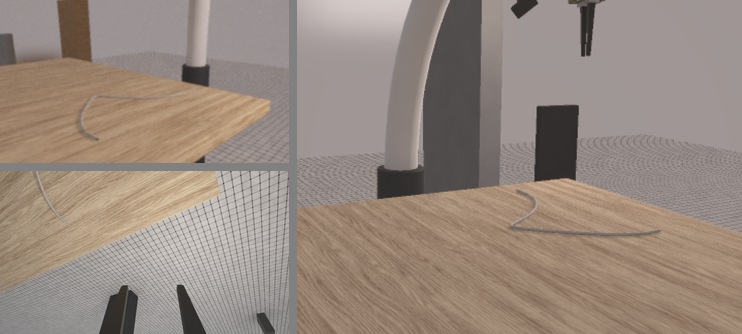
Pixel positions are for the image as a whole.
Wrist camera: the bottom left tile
Q: From where the camera is, is pixel (48, 194) the more distant one compared to pixel (284, 282)?
A: No.
Q: Guess how far pixel (249, 296) is from the lens. I need it in m. Just the number.
A: 1.70
Q: Which of pixel (207, 216) and pixel (130, 222) is at the greater distance from the camera?
A: pixel (207, 216)
Q: How far back from the lens is pixel (266, 322) (m)? Just the number.
A: 1.85
Q: Is pixel (259, 321) in excess of 1 m from the lens?
A: Yes.
